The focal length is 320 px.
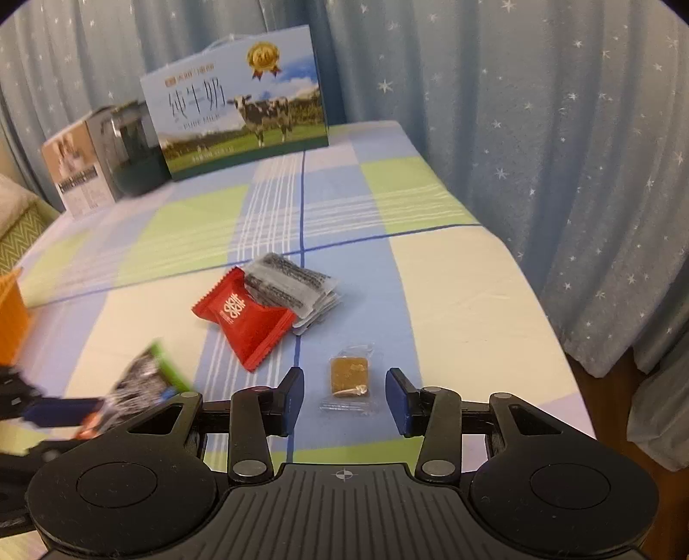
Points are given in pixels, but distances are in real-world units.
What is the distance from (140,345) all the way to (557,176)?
2.726ft

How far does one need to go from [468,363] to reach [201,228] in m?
0.31

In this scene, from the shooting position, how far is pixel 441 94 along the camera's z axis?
1.713 ft

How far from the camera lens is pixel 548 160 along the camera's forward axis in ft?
1.81

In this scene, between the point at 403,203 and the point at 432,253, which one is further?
the point at 403,203

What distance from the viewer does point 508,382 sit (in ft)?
0.56

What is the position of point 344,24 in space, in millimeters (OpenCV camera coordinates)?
(1, -507, 438)

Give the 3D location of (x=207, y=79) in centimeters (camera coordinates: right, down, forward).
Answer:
(-20.5, -32.7, 37.0)

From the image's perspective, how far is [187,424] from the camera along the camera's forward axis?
70 mm

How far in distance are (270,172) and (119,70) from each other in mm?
724

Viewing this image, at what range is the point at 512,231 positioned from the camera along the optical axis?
2.257ft

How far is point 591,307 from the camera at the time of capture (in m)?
0.79

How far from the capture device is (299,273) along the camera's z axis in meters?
0.23

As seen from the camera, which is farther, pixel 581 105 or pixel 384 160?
pixel 581 105

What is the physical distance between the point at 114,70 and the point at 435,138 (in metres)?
0.91

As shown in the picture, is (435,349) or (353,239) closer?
(435,349)

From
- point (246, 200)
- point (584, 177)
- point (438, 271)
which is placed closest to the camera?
point (438, 271)

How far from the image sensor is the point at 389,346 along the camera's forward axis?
0.666ft

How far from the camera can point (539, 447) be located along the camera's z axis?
0.06m

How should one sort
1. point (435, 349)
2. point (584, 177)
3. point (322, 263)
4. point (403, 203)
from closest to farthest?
point (435, 349), point (322, 263), point (403, 203), point (584, 177)

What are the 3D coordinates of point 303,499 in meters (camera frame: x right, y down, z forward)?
(-0.007, 0.036, 0.049)

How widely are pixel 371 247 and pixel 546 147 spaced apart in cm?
55.0

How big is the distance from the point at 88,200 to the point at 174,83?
0.966 ft
